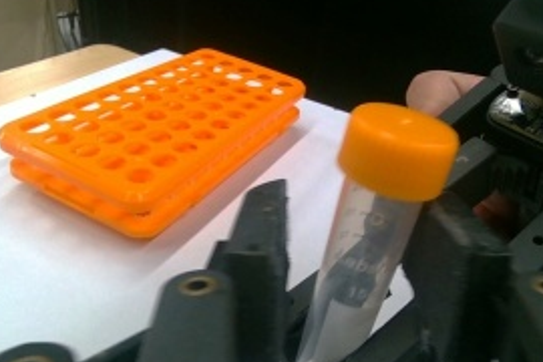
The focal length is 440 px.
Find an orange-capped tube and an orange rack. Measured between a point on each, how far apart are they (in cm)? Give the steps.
Orange-capped tube: at (401, 145), depth ~ 8.1 cm
Orange rack: at (125, 151), depth ~ 29.4 cm
Difference across the image ~ 14.0 cm
Depth difference = 29.4 - 8.1 = 21.3 cm
Total distance = sqrt(difference across the image**2 + depth difference**2) = sqrt(14.0**2 + 21.3**2) = 25.5 cm
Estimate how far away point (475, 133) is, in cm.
14.4
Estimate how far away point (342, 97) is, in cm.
111.2
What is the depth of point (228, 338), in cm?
6.2
